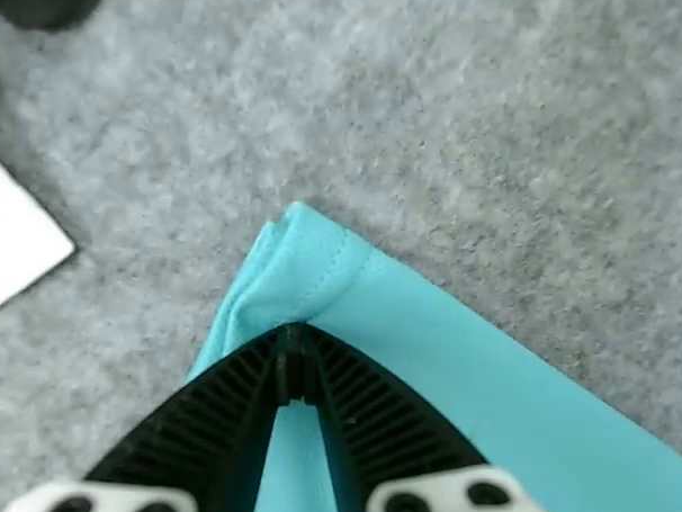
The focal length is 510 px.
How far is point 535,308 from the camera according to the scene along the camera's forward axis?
12.4cm

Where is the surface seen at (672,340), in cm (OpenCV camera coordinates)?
(8.2, 2.1, 13.2)

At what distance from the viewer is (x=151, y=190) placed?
106mm

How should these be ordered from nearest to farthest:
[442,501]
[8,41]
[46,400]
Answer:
[442,501], [8,41], [46,400]

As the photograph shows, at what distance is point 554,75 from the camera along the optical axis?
0.110 m

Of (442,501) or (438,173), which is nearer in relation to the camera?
(442,501)

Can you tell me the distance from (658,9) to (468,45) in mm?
41

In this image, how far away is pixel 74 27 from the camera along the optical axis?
9.6cm

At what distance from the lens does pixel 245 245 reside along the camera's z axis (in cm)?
11.2

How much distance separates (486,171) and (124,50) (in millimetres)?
79

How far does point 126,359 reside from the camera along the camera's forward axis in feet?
0.380

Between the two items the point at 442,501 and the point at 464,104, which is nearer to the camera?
the point at 442,501

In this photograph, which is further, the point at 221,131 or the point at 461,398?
the point at 461,398

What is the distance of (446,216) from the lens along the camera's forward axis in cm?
11.6

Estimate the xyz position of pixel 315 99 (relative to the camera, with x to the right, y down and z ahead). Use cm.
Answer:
(-0.5, -3.2, 10.6)

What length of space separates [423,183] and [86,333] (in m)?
0.082

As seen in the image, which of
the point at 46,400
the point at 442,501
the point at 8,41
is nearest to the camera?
the point at 442,501

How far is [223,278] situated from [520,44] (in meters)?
0.080

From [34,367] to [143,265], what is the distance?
35 millimetres

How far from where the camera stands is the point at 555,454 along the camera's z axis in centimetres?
13.7

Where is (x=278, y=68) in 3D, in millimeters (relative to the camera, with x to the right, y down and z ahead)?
(-13, -38, 103)

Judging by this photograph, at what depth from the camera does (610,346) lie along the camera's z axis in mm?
130

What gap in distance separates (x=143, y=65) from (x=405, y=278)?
0.234 feet
